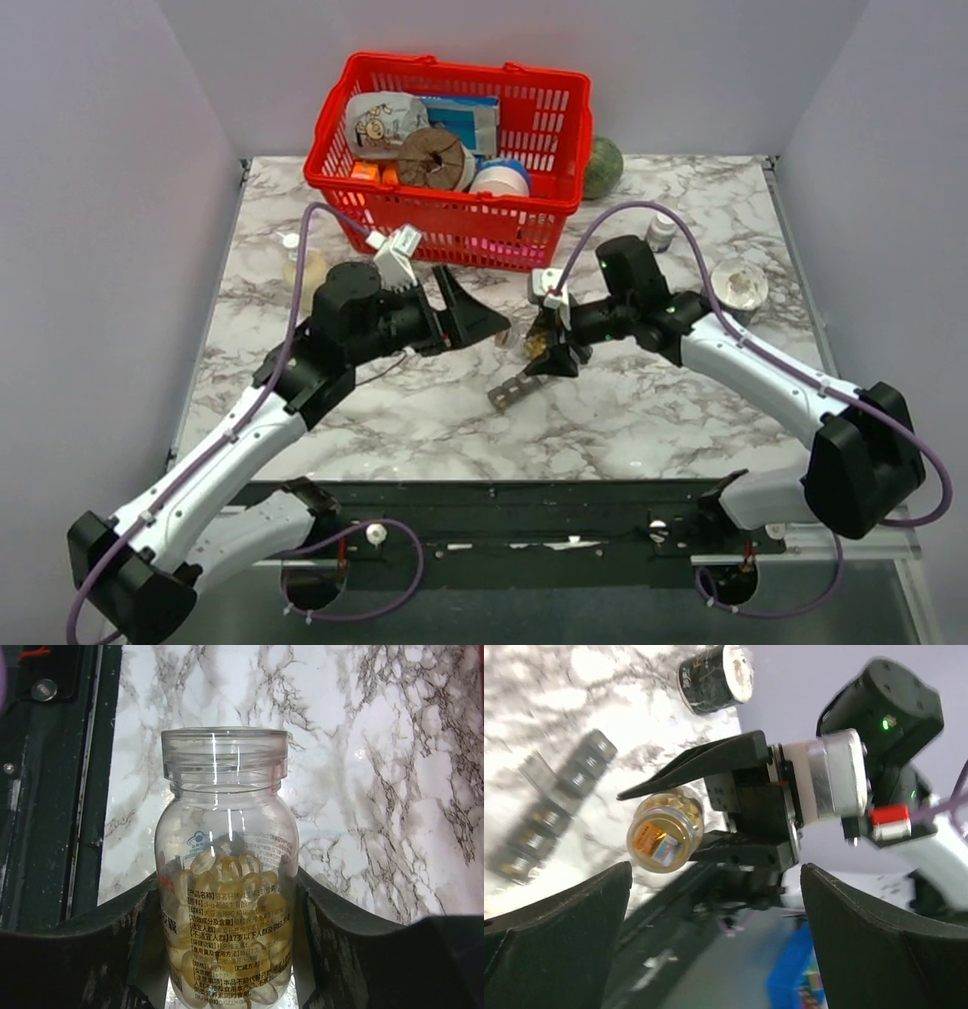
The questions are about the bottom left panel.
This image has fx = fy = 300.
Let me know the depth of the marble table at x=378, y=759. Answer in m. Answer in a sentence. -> From the lens, the marble table at x=378, y=759 is about 0.327 m away.
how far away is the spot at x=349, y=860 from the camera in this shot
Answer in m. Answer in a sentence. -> As far as I can tell, the spot at x=349, y=860 is 0.302 m from the camera.
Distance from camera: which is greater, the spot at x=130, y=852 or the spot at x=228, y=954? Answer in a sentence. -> Checking the spot at x=130, y=852 against the spot at x=228, y=954, the farther from the camera turns out to be the spot at x=130, y=852.
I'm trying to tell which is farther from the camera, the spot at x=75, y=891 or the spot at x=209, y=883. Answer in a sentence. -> From the camera's viewpoint, the farther of the spot at x=75, y=891 and the spot at x=209, y=883 is the spot at x=75, y=891.
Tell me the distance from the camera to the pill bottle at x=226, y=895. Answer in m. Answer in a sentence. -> From where the picture was taken, the pill bottle at x=226, y=895 is about 0.090 m away.
